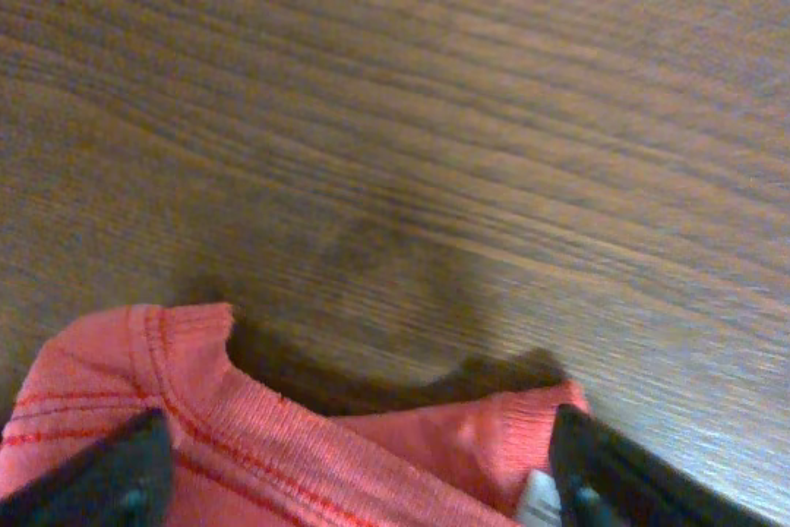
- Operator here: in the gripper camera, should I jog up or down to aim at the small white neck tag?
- down
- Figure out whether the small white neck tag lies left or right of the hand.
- right
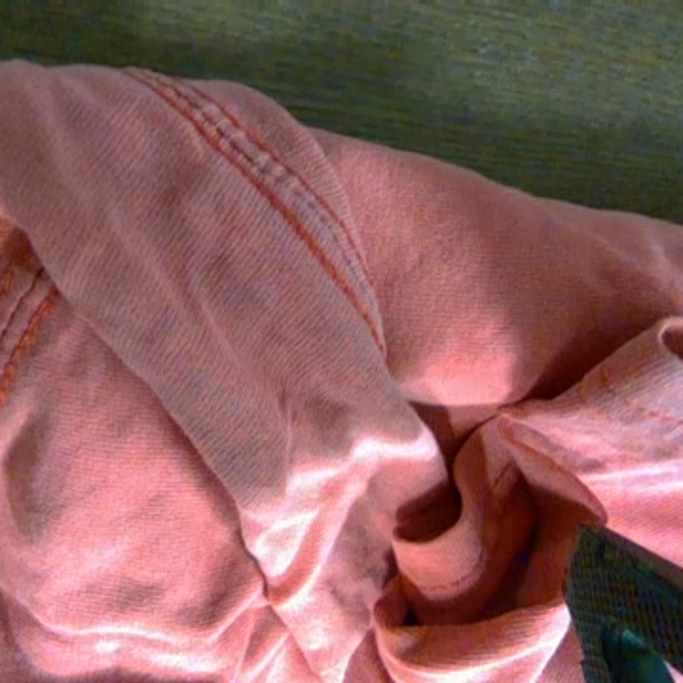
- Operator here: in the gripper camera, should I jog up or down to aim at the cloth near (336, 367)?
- up
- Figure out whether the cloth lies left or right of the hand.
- right
